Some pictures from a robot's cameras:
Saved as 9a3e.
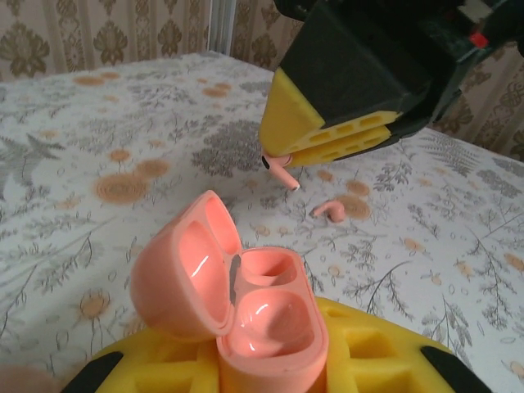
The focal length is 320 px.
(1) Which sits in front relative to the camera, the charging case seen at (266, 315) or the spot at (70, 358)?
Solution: charging case seen at (266, 315)
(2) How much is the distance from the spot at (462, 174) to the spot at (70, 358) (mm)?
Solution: 483
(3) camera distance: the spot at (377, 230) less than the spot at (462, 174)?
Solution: yes
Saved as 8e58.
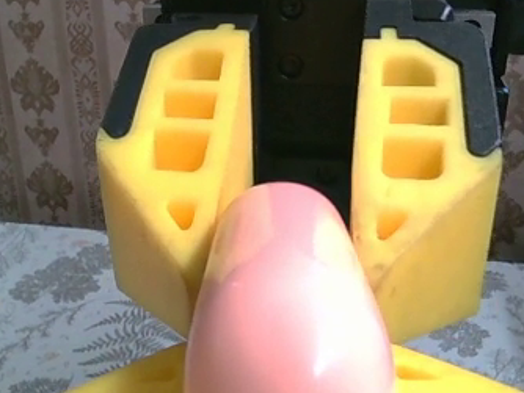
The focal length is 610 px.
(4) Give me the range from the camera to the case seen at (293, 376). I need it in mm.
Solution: 54
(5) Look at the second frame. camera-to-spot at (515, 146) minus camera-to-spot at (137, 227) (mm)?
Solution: 553
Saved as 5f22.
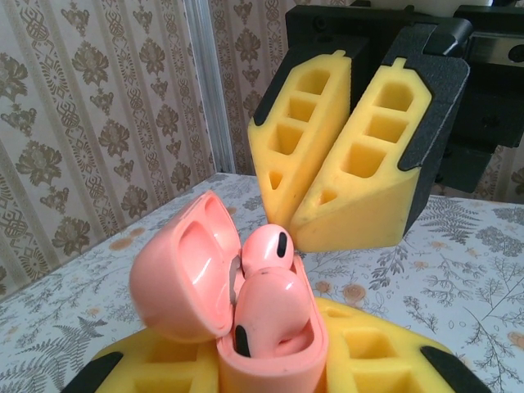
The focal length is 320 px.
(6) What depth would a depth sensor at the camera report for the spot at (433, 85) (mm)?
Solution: 92
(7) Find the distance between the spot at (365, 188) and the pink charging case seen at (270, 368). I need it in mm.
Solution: 55
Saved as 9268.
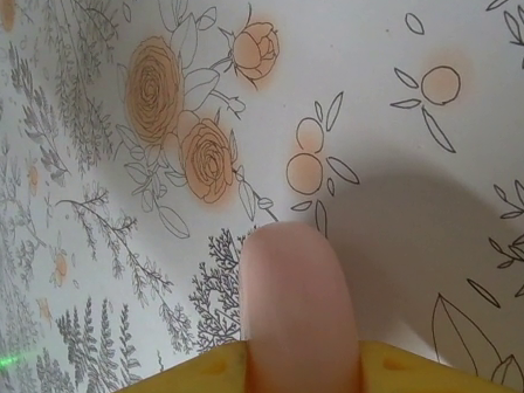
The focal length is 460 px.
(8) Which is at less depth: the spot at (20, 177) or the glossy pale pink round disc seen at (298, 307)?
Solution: glossy pale pink round disc seen at (298, 307)
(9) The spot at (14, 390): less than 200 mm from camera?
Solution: no
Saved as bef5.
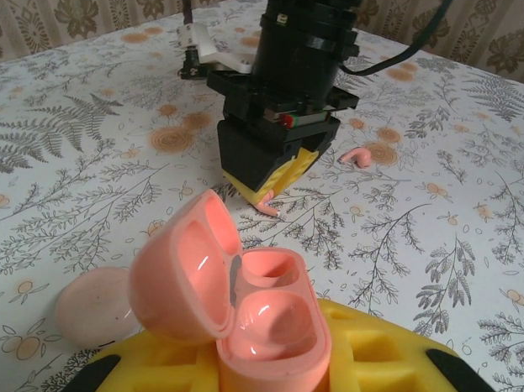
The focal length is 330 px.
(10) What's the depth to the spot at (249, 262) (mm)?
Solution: 99
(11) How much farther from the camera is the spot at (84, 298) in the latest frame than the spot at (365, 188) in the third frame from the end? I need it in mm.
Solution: 105
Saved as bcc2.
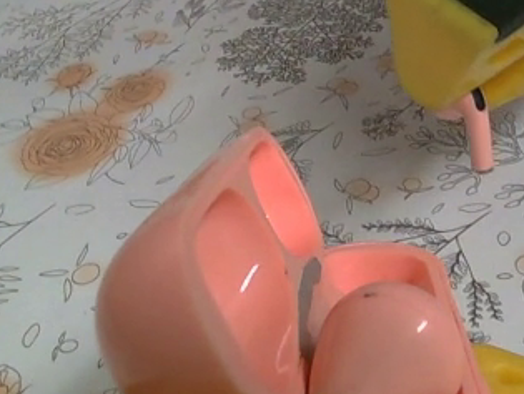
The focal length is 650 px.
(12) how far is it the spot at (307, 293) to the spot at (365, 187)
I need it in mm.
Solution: 167
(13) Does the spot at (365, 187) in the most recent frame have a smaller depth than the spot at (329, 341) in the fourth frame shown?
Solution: no
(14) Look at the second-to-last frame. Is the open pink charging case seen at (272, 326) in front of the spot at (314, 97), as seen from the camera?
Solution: yes
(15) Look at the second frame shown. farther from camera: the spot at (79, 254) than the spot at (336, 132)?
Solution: yes
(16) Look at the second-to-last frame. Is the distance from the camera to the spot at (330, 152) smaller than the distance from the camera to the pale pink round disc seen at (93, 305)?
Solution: no
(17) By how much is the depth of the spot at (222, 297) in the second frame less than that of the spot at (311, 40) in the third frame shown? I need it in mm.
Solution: 68
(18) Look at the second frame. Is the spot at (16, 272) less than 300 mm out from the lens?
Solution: no
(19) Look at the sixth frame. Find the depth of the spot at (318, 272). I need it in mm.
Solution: 89
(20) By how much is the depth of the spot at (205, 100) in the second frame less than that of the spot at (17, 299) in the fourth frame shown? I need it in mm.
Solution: 202
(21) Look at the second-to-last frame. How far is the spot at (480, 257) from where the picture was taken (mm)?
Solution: 265
